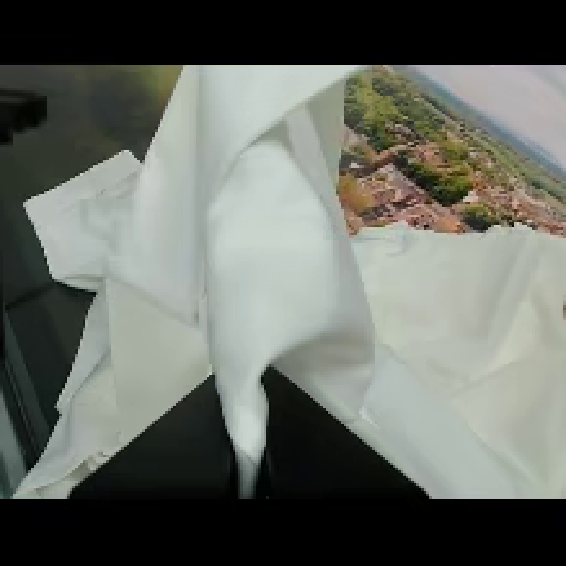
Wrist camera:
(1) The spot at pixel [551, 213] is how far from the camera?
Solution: Approx. 0.663m
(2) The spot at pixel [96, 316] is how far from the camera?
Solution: Approx. 0.553m
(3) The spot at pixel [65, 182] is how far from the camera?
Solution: Approx. 0.710m
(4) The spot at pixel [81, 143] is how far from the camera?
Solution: Approx. 0.766m
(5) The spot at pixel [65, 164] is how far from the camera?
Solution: Approx. 0.738m
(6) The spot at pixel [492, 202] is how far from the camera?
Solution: Approx. 0.684m
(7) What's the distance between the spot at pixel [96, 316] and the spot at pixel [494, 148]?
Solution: Approx. 0.508m
